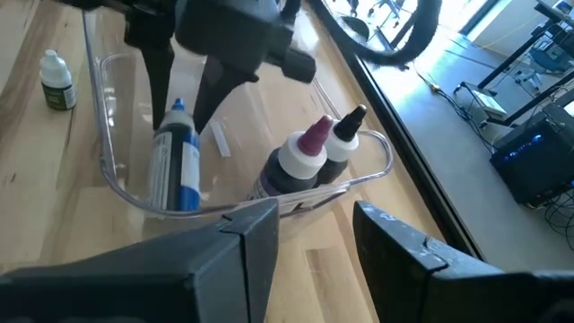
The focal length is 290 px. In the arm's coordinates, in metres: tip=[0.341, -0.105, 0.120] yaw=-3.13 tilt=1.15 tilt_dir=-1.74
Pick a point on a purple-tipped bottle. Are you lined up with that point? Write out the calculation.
Purple-tipped bottle: pixel (296, 161)
Spot straight below the gripper: (235, 311)
Error right in the image ≈ 0.004 m
Error up in the image ≈ 0.054 m
Image right, in the arm's axes = (cos(yaw), sin(yaw)) = (cos(-3.13), sin(-3.13)) = (-1.000, -0.012)
Image up, in the arm's axes = (-sin(yaw), cos(yaw)) = (0.012, -1.000)
Move = error right × image right + error up × image up = 0.004 × (-1.000, -0.012) + 0.054 × (0.012, -1.000) = (-0.003, -0.054) m
New position = tip + move = (0.341, -0.105) + (-0.003, -0.054) = (0.338, -0.159) m
Distance to move = √((-0.003)² + (-0.054)²) = 0.054 m
Lined up (within 0.02 m)? 0.054 ≥ 0.02, so no
